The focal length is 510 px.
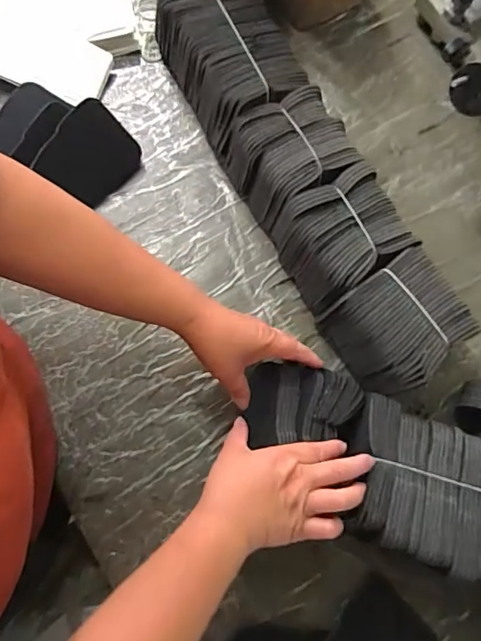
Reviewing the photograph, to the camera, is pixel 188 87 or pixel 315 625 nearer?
pixel 315 625

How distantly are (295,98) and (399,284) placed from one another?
0.832 ft

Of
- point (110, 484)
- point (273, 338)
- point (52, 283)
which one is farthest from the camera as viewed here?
point (110, 484)

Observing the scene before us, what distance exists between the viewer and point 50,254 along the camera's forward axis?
1.320 ft

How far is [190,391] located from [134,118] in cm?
36.2

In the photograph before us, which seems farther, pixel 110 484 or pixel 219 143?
pixel 219 143

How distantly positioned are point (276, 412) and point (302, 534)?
11.2cm

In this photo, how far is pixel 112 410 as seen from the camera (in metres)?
0.566

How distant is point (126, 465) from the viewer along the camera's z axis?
0.554 m

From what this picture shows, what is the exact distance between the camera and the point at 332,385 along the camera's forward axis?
53.0 centimetres

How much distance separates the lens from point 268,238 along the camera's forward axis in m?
0.632

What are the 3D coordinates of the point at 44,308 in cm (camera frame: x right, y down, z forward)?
(-22.7, -1.4, 58.2)

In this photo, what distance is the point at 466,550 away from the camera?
1.563 feet

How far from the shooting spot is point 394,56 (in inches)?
28.03

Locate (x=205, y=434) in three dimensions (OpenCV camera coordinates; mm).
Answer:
(-39, 128, 570)

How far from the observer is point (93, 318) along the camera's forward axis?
587mm

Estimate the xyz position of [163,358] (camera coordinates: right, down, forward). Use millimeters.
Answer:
(-89, 44, 586)

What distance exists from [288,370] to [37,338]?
0.938ft

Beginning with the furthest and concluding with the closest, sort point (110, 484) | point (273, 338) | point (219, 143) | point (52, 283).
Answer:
point (219, 143), point (110, 484), point (273, 338), point (52, 283)

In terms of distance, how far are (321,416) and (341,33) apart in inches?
21.86

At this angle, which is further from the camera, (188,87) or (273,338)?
(188,87)

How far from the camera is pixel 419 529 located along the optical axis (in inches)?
18.73

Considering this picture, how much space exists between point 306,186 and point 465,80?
0.651ft
